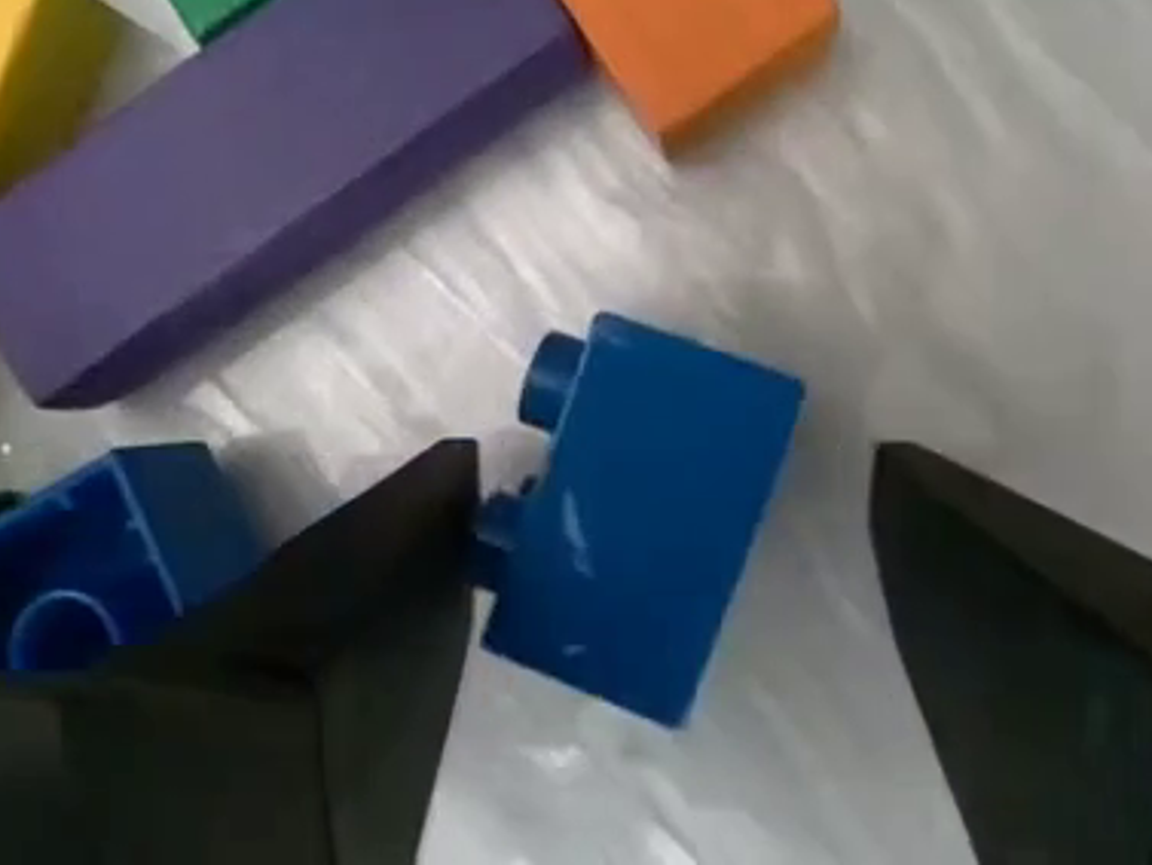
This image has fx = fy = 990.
To centre the blue square block @ (65,585) in the shot, which way should the camera pan, left or right? -> Left
Which way would a fan aimed from the blue square block @ (65,585) at the short blue block @ (615,545) push the air, left or right as seen by the camera? -> Right
